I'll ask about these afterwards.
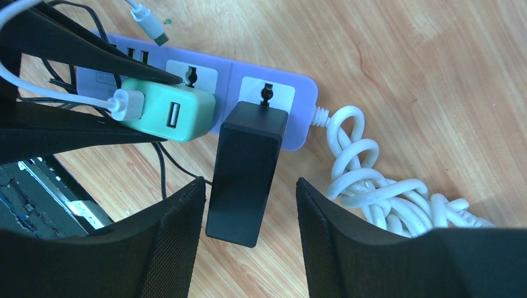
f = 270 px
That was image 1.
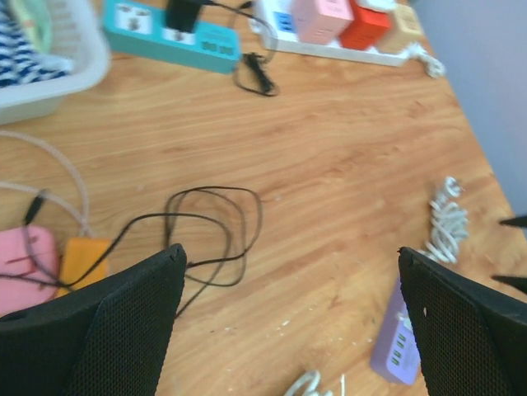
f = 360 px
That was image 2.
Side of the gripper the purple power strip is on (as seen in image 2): right
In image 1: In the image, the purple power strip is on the left.
